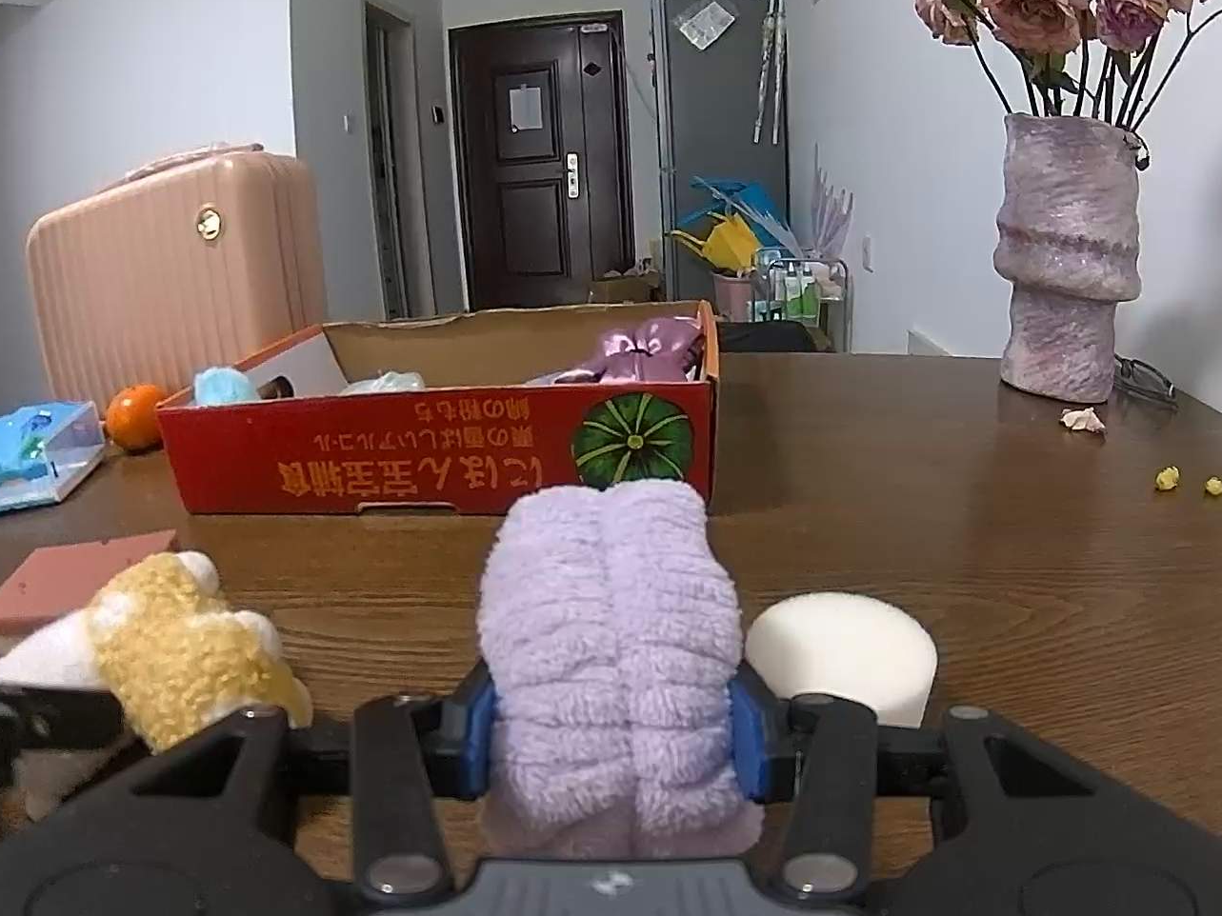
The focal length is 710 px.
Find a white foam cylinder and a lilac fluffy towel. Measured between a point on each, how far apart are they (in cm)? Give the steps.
White foam cylinder: at (852, 647), depth ≈ 20.4 cm
Lilac fluffy towel: at (610, 612), depth ≈ 12.8 cm
Difference in the image plane ≈ 7.7 cm
Depth difference = 20.4 − 12.8 = 7.6 cm
Total distance = √(difference in the image plane² + depth difference²) = √(7.7² + 7.6²) = 10.8 cm
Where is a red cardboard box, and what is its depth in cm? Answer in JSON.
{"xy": [477, 441], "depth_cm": 35.0}
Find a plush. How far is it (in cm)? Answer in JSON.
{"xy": [160, 638], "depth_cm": 18.5}
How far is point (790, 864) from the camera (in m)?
0.059
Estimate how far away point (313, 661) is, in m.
0.261
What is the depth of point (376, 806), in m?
0.068
